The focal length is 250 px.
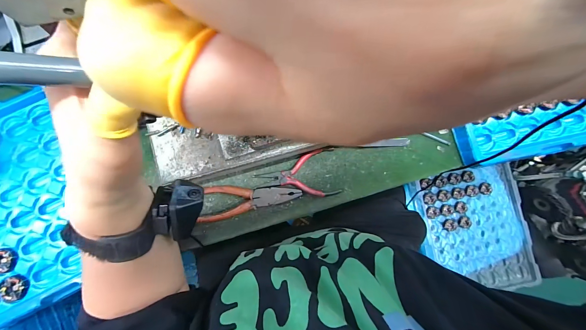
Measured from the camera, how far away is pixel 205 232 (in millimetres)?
351

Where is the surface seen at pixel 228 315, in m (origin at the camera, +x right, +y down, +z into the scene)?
(-0.062, 0.145, 0.239)

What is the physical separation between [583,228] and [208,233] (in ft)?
3.450

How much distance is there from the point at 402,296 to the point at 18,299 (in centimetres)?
47.1

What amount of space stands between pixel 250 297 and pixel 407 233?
1.263ft

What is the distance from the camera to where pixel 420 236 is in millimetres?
518

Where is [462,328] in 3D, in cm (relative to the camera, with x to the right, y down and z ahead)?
(13.0, 12.5, 19.0)

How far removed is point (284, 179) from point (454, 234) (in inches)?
21.81

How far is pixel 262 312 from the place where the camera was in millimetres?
239

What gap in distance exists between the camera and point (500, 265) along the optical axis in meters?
0.650

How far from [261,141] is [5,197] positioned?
14.51 inches

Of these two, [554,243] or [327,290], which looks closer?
[327,290]

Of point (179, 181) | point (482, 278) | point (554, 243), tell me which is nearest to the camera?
point (179, 181)

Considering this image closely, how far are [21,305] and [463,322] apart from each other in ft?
1.660

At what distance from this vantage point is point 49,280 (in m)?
0.333

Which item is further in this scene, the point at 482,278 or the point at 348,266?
the point at 482,278

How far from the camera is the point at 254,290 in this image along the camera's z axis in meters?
0.260

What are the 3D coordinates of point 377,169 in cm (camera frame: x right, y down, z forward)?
(12.6, 0.6, 37.1)

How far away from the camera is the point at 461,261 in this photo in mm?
651

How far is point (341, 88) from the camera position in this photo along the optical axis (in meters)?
0.454

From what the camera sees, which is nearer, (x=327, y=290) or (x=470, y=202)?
(x=327, y=290)

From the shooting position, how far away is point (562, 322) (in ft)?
0.543

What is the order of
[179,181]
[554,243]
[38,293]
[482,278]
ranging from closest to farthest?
[179,181]
[38,293]
[482,278]
[554,243]
